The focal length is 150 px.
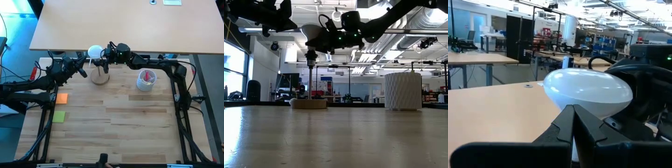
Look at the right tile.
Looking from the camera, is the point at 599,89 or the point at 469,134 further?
the point at 469,134

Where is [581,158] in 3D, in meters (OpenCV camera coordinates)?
(0.012, 0.041, 0.081)

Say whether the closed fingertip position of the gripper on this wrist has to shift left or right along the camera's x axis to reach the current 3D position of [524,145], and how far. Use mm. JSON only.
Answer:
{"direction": "left", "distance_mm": 19}

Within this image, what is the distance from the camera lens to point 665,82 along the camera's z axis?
210mm

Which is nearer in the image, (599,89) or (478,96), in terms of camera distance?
(599,89)

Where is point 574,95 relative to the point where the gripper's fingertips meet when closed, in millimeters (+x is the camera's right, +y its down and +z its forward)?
(3, -9, 30)

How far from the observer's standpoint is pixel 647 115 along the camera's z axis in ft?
0.69

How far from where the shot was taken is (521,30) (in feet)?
11.72

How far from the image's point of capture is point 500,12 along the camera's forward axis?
15.256ft

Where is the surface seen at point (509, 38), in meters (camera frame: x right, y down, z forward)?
(-1.175, -1.067, 3.515)

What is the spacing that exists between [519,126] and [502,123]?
0.242ft

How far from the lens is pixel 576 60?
2.63m

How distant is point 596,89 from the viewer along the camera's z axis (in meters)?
0.15

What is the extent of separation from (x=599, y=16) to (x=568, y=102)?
5.71 m

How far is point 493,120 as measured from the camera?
25.99 inches

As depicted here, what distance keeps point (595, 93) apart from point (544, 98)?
0.86 meters

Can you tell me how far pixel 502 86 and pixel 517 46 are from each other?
8.870 ft

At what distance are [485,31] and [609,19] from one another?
4.04 meters

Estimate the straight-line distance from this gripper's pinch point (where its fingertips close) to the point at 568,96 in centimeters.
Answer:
3.3

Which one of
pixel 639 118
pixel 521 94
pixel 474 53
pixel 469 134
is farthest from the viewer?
pixel 474 53

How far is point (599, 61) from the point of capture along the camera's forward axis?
2.92 meters

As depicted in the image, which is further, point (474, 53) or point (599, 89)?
point (474, 53)

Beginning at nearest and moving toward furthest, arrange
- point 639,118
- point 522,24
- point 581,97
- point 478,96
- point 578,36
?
point 581,97 < point 639,118 < point 478,96 < point 522,24 < point 578,36

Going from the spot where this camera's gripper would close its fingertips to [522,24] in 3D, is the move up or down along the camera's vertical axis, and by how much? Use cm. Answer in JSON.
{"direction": "up", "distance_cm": 144.4}

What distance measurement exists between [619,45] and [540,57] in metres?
2.87

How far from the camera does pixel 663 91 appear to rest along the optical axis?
21.9cm

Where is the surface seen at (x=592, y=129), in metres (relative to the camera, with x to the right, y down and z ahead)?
(0.014, 0.021, 0.068)
